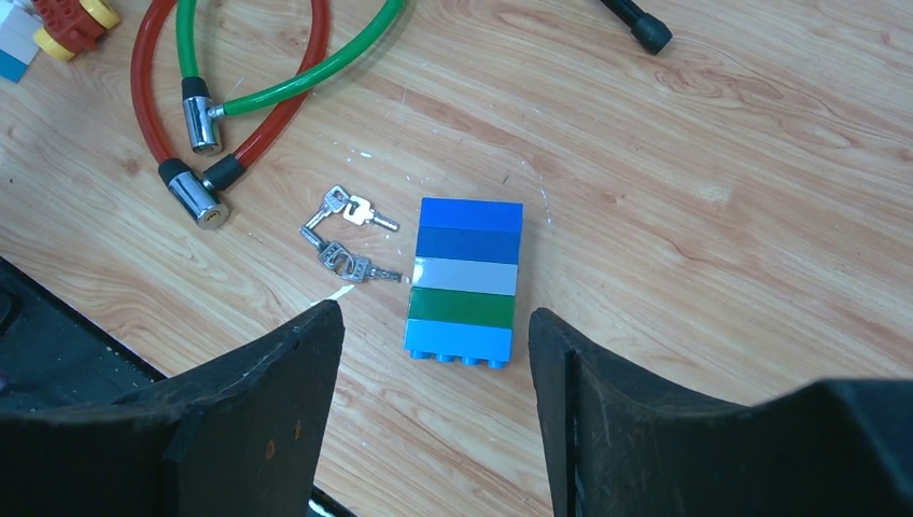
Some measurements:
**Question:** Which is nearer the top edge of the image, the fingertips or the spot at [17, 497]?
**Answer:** the fingertips

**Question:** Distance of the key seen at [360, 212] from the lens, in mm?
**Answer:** 332

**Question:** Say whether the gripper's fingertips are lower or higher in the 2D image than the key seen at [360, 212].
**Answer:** lower

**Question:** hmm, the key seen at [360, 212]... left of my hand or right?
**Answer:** left

